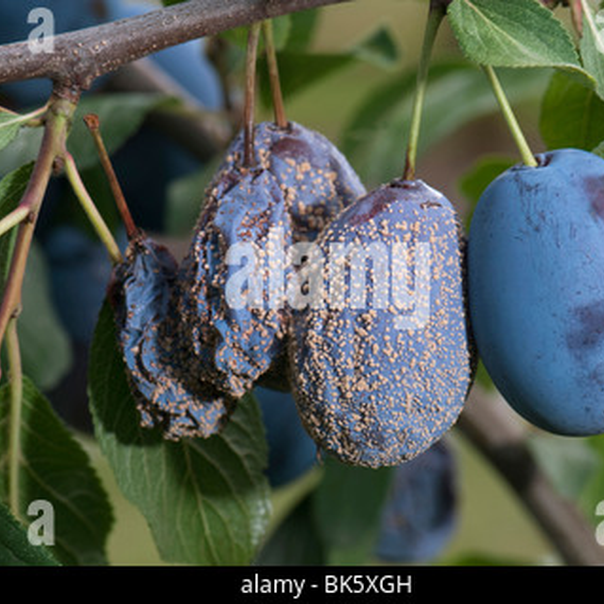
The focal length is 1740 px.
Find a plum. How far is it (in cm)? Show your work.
Location: (385, 328)
Opposite edges: (366, 464), (400, 180)
Size in the image = sqrt((400 - 366)^2 + (464 - 180)^2) = 286 px
Real size: about 4.3 cm
Depth = focal length * real size / size in the image = 1740 * 4.3 / 286 = 26.2 cm
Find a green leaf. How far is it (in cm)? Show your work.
Location: (182, 472)
Opposite edges: (89, 360), (254, 553)
Size in the image = sqrt((254 - 89)^2 + (553 - 360)^2) = 254 px
Real size: about 4.6 cm
Depth = focal length * real size / size in the image = 1740 * 4.6 / 254 = 31.5 cm
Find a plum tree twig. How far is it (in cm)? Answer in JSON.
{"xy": [17, 260], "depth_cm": 27.2}
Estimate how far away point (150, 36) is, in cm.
27.1
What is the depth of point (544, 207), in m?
0.259
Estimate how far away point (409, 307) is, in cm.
26.1
